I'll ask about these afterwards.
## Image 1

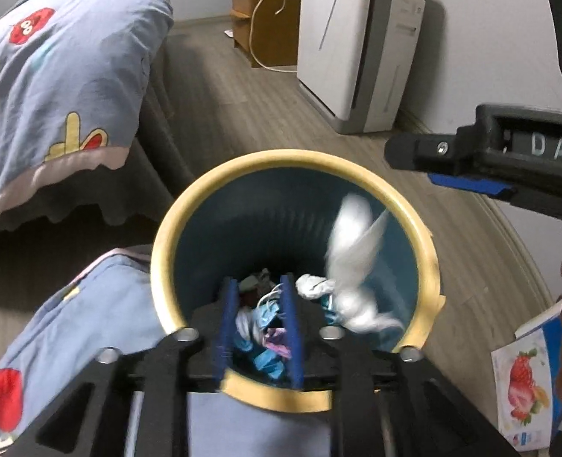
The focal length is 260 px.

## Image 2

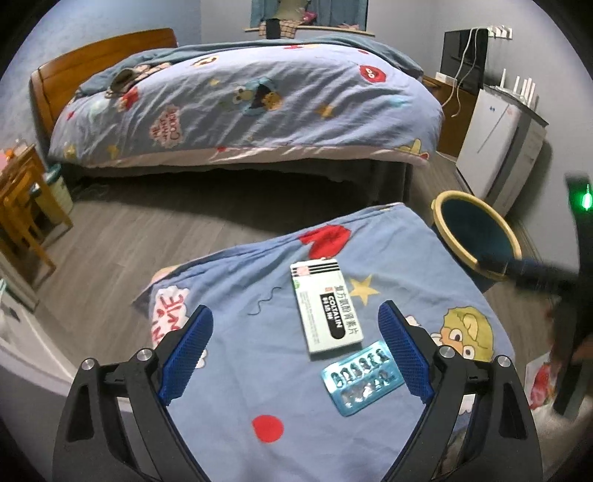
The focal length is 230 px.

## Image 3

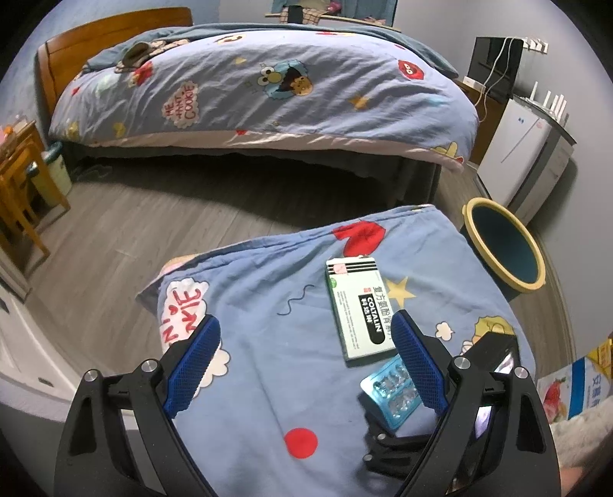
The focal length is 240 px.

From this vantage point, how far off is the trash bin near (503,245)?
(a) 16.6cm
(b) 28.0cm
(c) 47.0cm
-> (c) 47.0cm
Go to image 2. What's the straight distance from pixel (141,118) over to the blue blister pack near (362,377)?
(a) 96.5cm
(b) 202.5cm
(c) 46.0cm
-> (a) 96.5cm
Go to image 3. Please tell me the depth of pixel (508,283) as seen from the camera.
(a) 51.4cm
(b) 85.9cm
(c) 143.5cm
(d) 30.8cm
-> (d) 30.8cm
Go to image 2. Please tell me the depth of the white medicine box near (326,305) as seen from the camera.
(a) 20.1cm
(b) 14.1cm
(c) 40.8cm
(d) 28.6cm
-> (d) 28.6cm
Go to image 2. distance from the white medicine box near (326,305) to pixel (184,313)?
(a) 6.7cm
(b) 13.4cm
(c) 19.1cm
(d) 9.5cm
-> (c) 19.1cm
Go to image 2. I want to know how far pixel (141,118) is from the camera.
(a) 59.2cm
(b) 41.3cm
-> (a) 59.2cm
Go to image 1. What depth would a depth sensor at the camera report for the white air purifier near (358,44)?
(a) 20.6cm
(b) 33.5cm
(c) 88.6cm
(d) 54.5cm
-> (d) 54.5cm
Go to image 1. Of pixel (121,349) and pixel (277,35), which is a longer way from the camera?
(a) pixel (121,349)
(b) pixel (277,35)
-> (b) pixel (277,35)
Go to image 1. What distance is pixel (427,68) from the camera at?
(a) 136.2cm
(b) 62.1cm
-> (b) 62.1cm
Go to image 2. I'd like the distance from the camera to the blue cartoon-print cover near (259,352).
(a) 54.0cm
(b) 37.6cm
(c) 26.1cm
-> (c) 26.1cm
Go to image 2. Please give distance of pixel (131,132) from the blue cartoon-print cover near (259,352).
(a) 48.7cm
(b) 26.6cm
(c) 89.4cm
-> (c) 89.4cm
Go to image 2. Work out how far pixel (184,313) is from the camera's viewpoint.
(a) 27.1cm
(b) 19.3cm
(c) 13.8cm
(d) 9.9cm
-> (a) 27.1cm
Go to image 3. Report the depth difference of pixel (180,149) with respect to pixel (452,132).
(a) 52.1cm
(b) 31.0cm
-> (b) 31.0cm
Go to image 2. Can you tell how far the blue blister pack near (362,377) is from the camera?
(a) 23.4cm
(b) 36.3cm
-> (a) 23.4cm
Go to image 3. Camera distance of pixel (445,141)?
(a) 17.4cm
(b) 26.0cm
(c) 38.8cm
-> (c) 38.8cm
